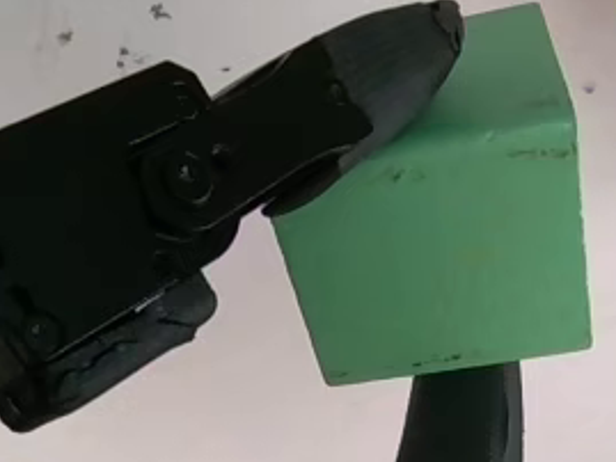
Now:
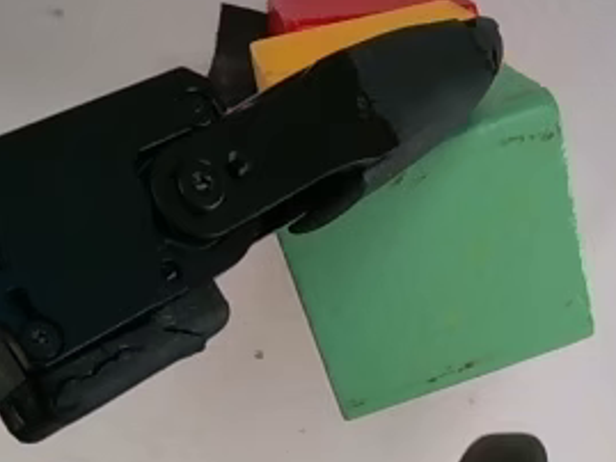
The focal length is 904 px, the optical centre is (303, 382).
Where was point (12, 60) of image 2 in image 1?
out of view
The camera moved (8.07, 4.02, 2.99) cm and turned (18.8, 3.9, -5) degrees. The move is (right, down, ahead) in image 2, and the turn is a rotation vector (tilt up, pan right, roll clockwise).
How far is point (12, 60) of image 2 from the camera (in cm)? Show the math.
Match in image 1: out of view, so can't triangulate
Depth by eye ≈ 25.8 cm
